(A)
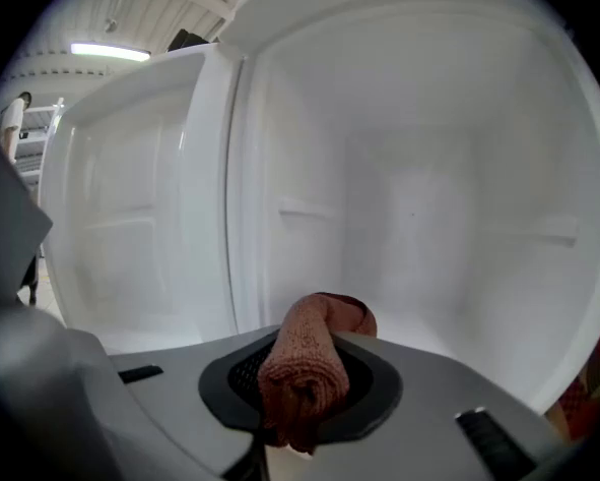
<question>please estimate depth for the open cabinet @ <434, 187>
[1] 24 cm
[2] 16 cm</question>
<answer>[2]</answer>
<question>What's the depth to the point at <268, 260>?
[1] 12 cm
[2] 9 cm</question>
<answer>[1]</answer>
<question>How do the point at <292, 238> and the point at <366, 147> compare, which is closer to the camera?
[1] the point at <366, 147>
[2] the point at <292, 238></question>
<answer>[2]</answer>
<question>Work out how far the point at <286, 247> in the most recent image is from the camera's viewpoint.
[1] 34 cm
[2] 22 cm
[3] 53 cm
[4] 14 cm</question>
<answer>[4]</answer>
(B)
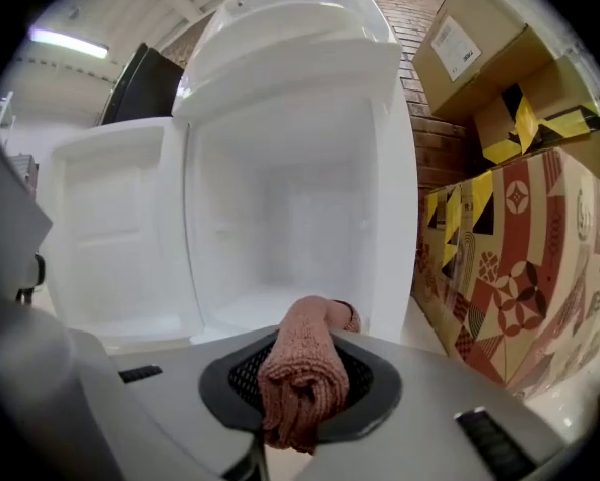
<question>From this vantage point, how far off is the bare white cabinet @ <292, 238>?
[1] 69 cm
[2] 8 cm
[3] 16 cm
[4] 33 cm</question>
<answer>[4]</answer>
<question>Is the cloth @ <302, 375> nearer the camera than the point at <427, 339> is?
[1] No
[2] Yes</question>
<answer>[2]</answer>
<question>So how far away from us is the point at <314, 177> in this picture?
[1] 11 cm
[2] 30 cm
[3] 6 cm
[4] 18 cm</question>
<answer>[2]</answer>
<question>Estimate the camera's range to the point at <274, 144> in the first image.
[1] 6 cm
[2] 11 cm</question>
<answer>[2]</answer>
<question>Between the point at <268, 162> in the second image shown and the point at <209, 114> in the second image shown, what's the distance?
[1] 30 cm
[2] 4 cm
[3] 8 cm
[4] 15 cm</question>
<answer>[4]</answer>
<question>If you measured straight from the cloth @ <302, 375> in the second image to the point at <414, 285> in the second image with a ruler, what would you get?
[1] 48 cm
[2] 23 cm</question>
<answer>[1]</answer>
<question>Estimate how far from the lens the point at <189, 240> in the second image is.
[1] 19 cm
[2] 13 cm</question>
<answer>[1]</answer>
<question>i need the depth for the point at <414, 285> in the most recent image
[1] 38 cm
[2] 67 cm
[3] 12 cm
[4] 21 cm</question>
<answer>[1]</answer>
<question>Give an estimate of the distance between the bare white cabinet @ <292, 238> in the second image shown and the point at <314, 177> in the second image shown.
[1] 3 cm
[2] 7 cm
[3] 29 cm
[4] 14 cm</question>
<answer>[4]</answer>
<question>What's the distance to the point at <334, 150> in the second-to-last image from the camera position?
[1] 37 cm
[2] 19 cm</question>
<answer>[2]</answer>
